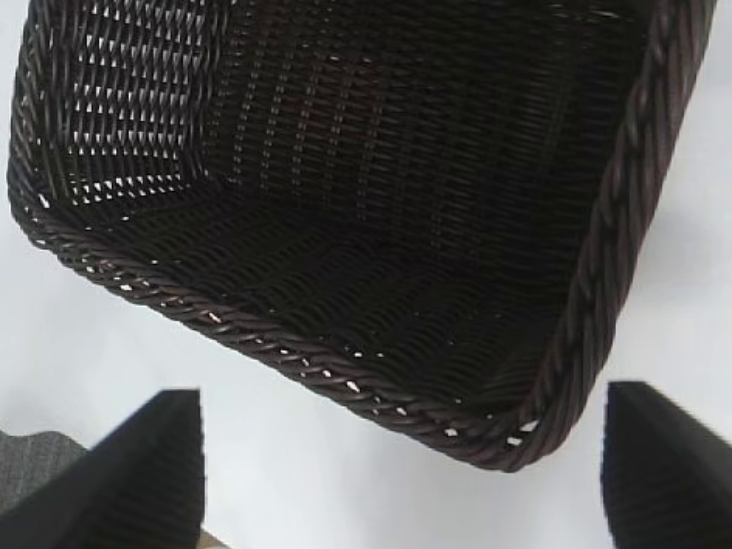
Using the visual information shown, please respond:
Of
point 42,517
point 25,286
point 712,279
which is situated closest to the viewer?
point 42,517

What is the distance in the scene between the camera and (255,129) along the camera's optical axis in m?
0.408

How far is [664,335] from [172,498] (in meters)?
0.252

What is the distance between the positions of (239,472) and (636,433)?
1.056ft

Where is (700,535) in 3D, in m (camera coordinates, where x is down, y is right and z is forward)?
(0.029, 0.037, 0.090)

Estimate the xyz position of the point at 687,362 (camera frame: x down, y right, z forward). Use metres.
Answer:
(0.034, 0.126, 0.311)

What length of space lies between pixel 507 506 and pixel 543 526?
16 mm

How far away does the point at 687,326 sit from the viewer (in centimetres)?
31.2

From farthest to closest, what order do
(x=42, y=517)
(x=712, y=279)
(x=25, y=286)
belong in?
(x=25, y=286)
(x=712, y=279)
(x=42, y=517)

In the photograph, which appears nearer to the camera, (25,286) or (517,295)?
(517,295)

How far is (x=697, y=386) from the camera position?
1.013 ft

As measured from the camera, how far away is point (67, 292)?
1.538 ft

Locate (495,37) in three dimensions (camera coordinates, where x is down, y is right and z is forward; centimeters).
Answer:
(-10.6, 5.8, 35.0)

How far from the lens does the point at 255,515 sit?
397 millimetres

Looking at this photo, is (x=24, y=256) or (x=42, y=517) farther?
(x=24, y=256)

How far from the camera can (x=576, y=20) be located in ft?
1.091

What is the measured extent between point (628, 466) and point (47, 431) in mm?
422

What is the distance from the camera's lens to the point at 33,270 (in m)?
0.483

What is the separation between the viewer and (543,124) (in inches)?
13.29

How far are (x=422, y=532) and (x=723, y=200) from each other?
189 millimetres

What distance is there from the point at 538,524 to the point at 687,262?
123 mm

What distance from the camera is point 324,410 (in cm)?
38.3

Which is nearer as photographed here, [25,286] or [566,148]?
[566,148]
